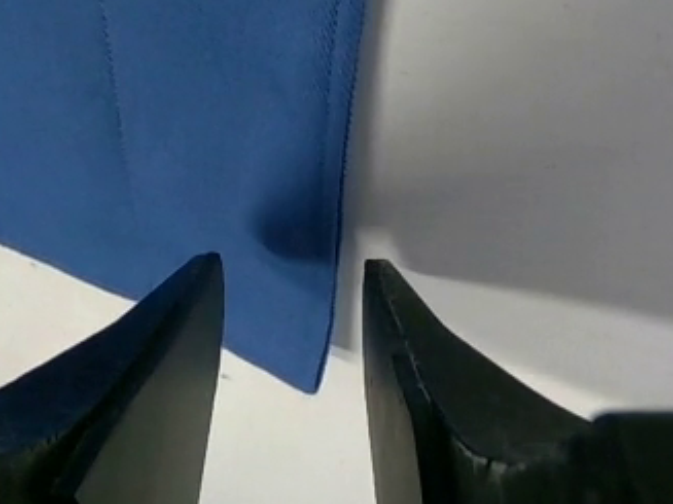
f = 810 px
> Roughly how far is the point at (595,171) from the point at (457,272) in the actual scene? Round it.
4 centimeters
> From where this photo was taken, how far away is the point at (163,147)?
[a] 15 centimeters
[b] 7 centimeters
a
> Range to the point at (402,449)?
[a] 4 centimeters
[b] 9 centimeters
b
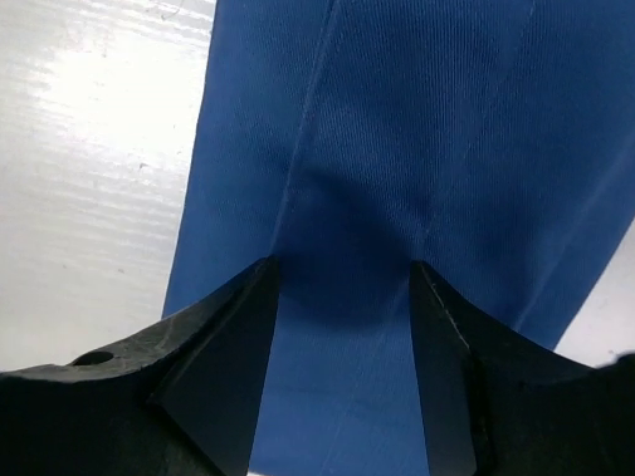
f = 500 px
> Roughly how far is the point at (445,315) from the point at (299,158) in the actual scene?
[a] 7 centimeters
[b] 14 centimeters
a
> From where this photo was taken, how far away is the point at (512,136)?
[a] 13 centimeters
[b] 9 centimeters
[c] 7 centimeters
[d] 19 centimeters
a
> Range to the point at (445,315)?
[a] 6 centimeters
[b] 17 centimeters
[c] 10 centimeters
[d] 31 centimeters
c
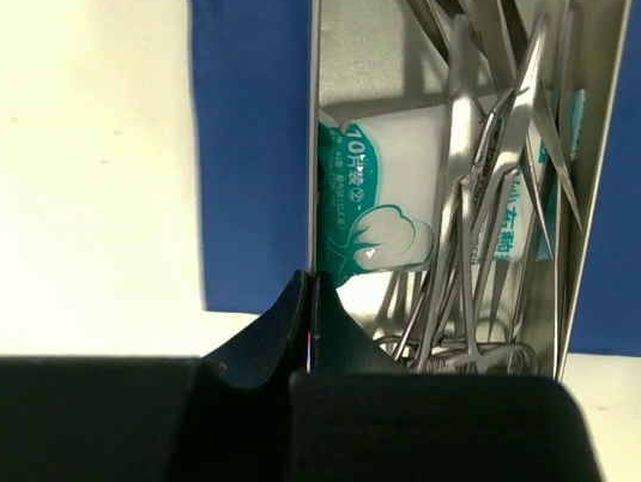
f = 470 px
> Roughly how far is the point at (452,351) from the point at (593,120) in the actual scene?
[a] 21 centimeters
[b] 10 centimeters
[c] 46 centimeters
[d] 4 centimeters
b
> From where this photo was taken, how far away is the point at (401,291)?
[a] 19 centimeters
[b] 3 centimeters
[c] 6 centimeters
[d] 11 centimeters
a
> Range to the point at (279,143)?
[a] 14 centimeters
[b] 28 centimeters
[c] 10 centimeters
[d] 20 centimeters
d
